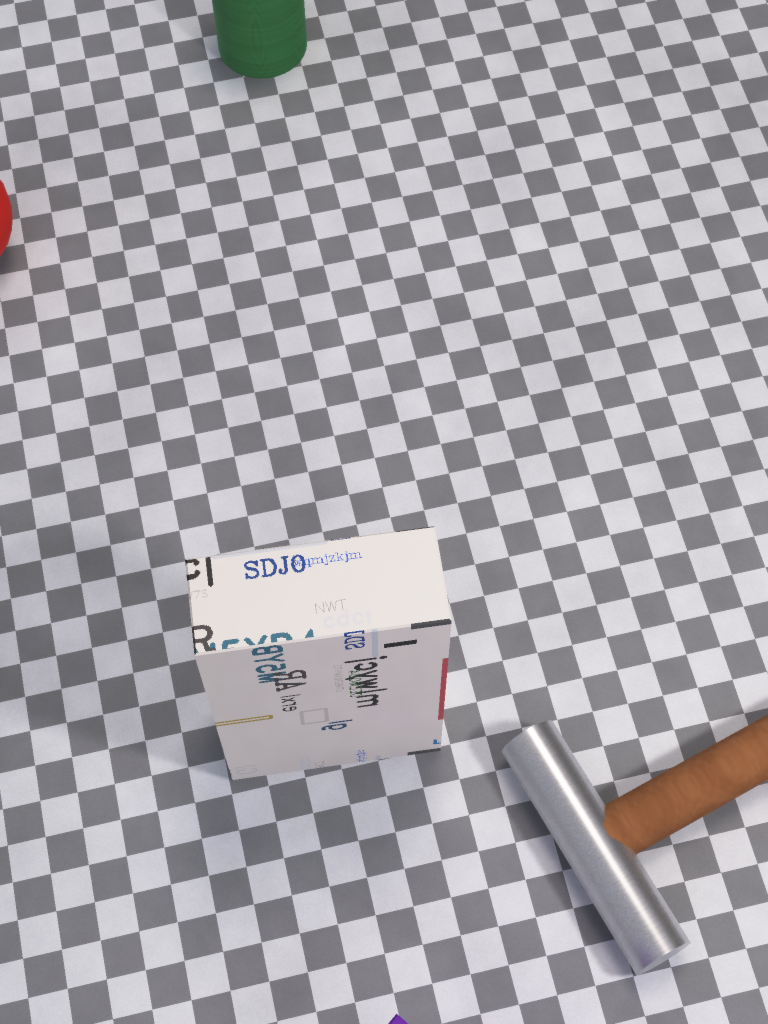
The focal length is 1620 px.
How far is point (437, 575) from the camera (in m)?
0.598
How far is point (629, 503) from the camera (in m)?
0.784
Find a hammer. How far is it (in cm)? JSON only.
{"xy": [632, 825], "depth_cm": 68.9}
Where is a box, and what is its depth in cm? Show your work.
Position in the image: (323, 650)
Opposite edges: (199, 670), (449, 637)
Size in the image = √((449 − 199)² + (670 − 637)²) = 252 px
True size ≈ 9.4 cm
Depth = focal length × true size / size in the image = 1620 × 9.4 / 252 = 60.4 cm
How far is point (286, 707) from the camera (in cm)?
64.9
